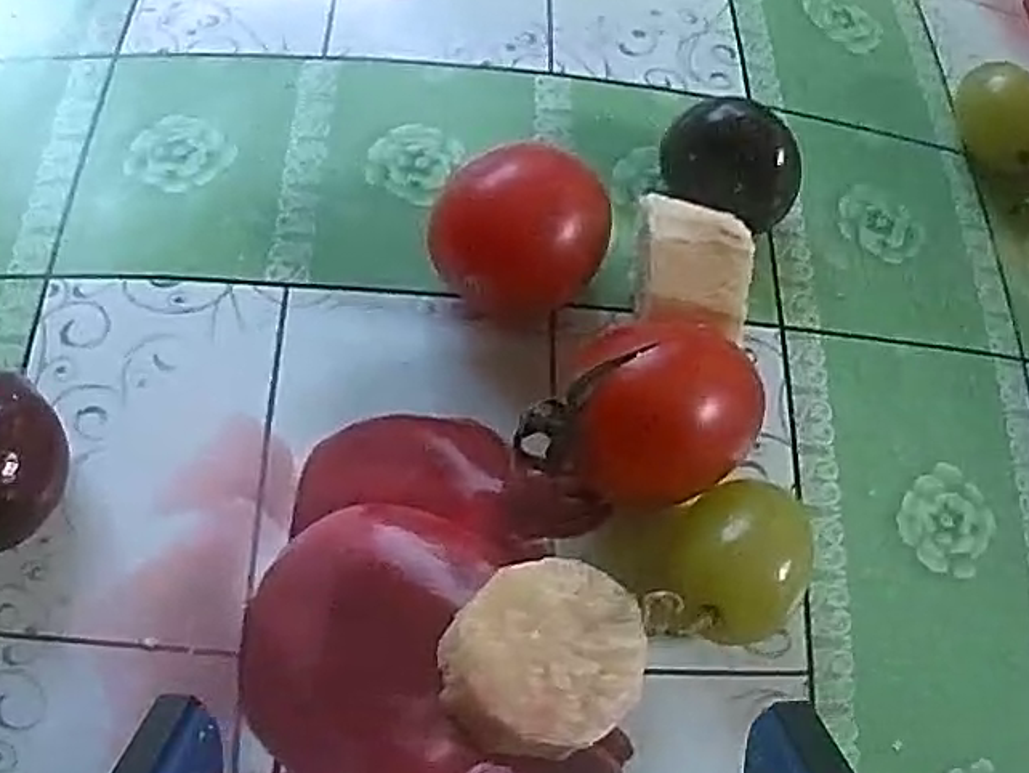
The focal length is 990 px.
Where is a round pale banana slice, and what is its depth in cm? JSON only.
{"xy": [544, 656], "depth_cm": 14.5}
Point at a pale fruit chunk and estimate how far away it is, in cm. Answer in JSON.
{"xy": [696, 257], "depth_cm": 16.1}
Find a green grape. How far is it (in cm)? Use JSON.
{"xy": [739, 557], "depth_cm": 15.0}
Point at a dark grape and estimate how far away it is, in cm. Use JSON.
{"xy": [730, 161], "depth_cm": 17.9}
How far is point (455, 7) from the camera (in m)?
0.209
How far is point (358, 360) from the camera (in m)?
0.174
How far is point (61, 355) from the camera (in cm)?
16.7
